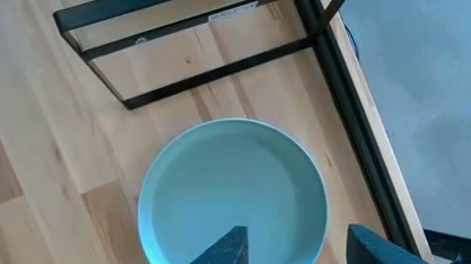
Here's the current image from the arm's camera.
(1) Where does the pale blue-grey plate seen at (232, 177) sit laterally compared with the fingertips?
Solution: 46 mm left.
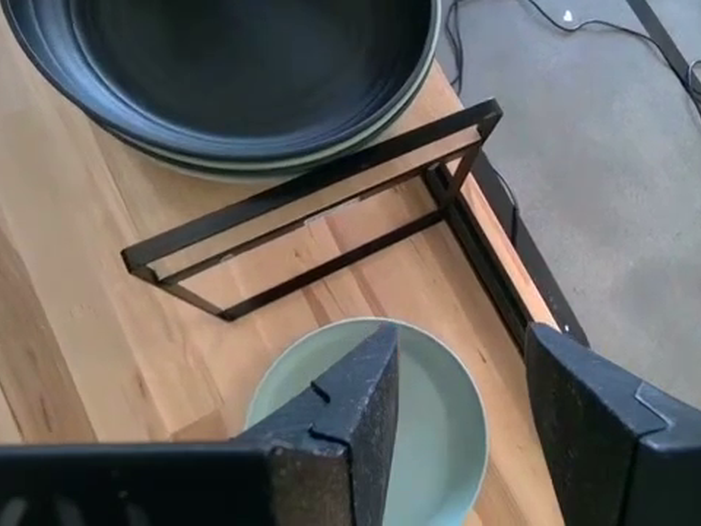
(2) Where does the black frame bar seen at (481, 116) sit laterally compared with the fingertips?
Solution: 23 mm right.
